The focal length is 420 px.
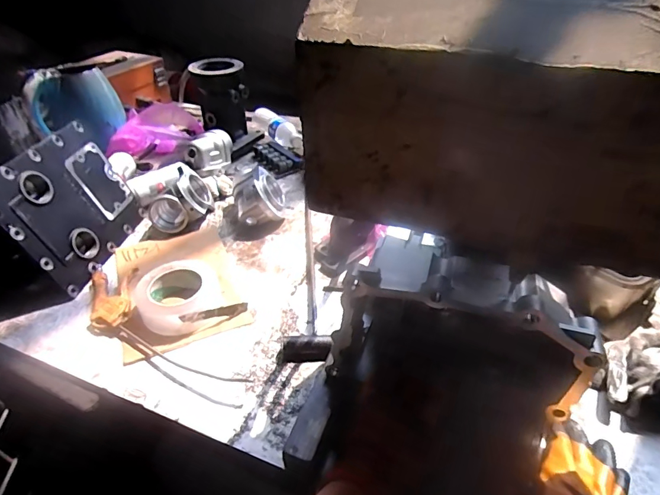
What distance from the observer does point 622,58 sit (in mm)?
177

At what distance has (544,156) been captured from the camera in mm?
212

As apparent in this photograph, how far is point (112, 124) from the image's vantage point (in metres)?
1.053

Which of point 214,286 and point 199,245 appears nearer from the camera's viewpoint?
point 214,286

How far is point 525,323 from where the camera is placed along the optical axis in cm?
35.6

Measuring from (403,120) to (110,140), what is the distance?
3.343ft

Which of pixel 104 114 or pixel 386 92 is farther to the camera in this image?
pixel 104 114

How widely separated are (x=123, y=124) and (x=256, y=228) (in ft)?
1.766

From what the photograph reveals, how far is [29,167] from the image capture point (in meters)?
0.668

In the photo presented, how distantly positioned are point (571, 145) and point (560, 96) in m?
0.026

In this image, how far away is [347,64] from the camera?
21.1 centimetres

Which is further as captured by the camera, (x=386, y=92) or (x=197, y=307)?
(x=197, y=307)

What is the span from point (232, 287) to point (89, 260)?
0.253m

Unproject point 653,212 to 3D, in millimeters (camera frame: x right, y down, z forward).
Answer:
(162, -17, 211)

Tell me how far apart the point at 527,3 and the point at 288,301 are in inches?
21.56

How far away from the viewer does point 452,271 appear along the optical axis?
0.412m

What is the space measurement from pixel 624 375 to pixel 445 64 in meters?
0.511

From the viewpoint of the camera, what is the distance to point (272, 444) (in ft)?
1.649

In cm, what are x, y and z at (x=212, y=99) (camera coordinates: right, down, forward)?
(-28.2, -35.5, 101.9)

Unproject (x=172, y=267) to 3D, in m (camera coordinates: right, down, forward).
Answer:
(-0.252, 0.032, 0.678)

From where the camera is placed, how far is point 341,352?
449 millimetres

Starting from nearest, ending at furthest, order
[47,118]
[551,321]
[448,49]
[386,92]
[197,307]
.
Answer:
[448,49] < [386,92] < [551,321] < [197,307] < [47,118]

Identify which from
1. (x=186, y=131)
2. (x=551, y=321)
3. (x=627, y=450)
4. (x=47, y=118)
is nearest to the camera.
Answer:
(x=551, y=321)
